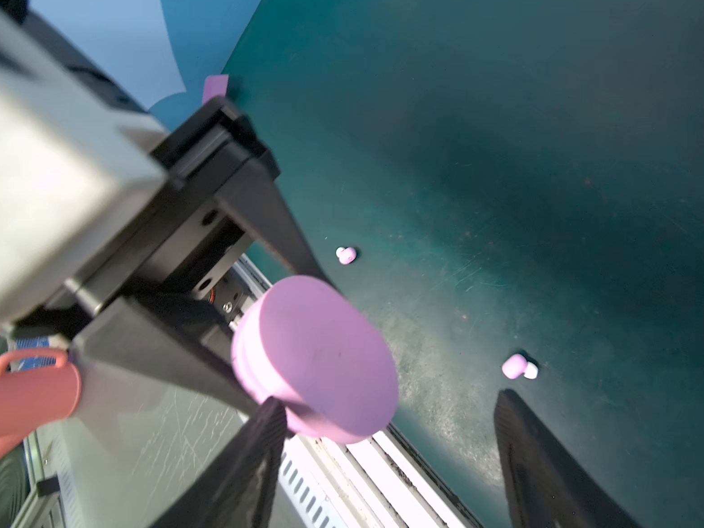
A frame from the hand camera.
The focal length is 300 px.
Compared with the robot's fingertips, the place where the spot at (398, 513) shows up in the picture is lower.
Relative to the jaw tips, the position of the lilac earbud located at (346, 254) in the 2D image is higher.
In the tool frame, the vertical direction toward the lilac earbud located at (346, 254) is down.
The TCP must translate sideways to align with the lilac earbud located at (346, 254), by 1.5 inches to the left.
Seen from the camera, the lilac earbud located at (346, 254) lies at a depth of 14.2 inches.
